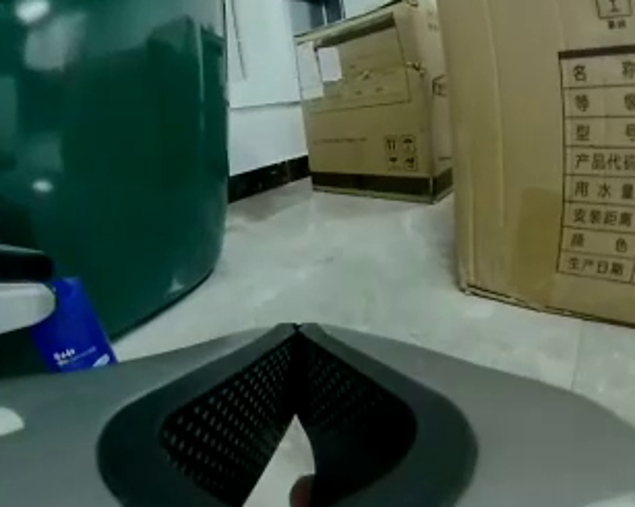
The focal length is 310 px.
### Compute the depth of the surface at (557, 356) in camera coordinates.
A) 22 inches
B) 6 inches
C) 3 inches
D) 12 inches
D

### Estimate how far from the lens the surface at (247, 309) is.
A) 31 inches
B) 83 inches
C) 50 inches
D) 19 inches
D

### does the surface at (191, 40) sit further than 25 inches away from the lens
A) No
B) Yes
A

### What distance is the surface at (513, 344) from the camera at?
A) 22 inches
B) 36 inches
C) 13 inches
C

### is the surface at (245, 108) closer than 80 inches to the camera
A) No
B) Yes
B

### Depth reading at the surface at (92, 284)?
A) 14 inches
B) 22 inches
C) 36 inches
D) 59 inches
A

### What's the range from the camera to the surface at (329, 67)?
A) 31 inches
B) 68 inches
A

